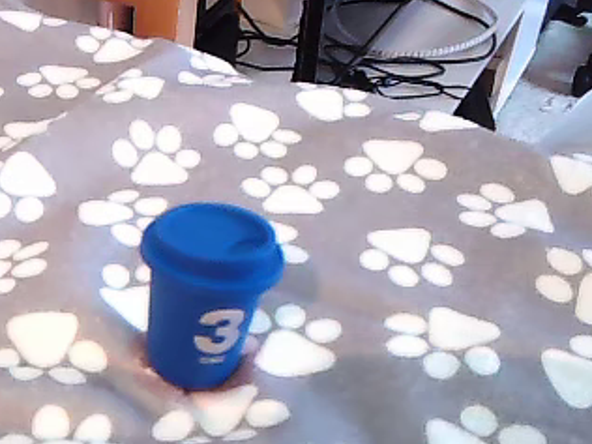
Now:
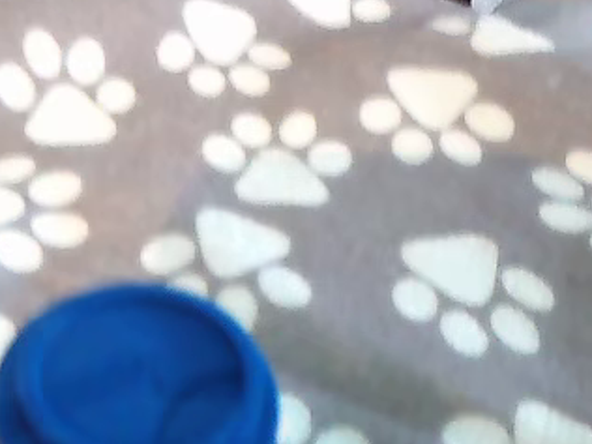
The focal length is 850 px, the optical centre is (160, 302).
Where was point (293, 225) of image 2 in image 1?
[298, 224]
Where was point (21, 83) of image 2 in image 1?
[129, 151]
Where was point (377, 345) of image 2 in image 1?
[349, 280]
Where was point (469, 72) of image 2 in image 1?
[418, 141]
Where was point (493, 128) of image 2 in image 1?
[433, 172]
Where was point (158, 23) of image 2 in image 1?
[214, 118]
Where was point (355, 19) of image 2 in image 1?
[344, 115]
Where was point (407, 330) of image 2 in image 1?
[368, 274]
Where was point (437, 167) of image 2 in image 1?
[394, 193]
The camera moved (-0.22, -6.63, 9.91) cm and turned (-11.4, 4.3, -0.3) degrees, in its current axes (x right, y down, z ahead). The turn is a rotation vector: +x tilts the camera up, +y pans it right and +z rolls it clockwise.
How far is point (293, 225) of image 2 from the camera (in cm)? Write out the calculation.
Same point in image 1: (298, 224)
Lens distortion: small
Corrected for the turn = (298, 224) rotated by (11.4, -4.3, 0.3) degrees = (238, 50)
Shift in y = 50 − 225 = -175 px
Pixels from centre = 50 − 302 = -252 px
Depth = (focal length × move down − pixels from centre × move ahead) / shift = (850 × (-6.63) − (-252) × 9.91) / (-175) = (-5635.5 − (-2497.32)) / (-175) = -3138.18 / (-175) = 17.9 cm
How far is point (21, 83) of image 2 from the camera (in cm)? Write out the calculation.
Same point in image 1: (129, 151)
Lens distortion: small
Corrected for the turn = (129, 151) rotated by (11.4, -4.3, 0.3) degrees = (62, -34)
Shift in y = -34 − 83 = -117 px
Pixels from centre = -34 − 302 = -336 px
Depth = (focal length × move down − pixels from centre × move ahead) / shift = (850 × (-6.63) − (-336) × 9.91) / (-117) = (-5635.5 − (-3329.76)) / (-117) = -2305.74 / (-117) = 19.7 cm
